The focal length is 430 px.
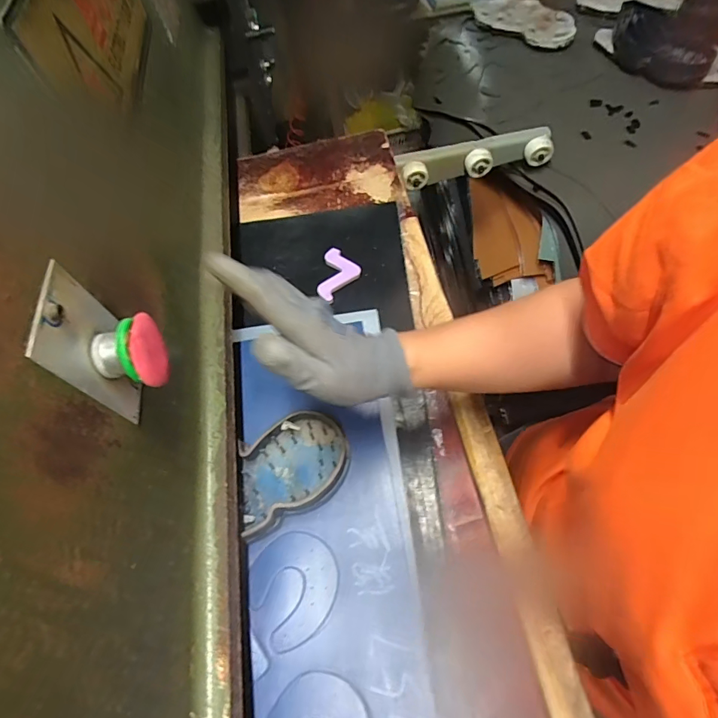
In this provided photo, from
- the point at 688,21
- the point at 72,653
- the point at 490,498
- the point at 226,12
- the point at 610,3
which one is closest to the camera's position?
the point at 72,653

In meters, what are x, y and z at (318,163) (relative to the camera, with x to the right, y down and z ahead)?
(-0.066, -0.319, 0.699)

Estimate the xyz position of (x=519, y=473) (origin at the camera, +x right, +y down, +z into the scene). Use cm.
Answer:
(18.0, 12.9, 48.3)

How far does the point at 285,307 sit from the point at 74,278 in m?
0.128

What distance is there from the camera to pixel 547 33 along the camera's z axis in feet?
2.991

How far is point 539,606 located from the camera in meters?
0.362

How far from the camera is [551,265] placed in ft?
2.570

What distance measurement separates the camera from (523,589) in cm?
37.1

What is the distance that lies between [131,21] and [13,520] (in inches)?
17.37

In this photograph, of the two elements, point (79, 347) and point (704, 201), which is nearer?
point (704, 201)

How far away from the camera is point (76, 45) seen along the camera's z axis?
0.970 ft

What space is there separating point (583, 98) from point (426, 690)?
981 millimetres

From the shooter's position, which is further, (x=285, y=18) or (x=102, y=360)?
(x=285, y=18)

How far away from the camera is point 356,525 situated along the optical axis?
1.288ft

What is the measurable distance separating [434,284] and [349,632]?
1.281 ft

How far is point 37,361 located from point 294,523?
26.1cm

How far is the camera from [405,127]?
5.464 ft

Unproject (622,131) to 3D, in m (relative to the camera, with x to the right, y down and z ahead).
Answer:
(0.477, -0.411, 0.778)

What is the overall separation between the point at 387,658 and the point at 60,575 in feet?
0.843

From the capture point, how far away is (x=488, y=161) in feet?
2.384

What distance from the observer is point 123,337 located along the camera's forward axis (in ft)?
0.795

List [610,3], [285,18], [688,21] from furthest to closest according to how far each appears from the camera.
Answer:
[285,18]
[610,3]
[688,21]

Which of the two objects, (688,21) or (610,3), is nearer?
(688,21)
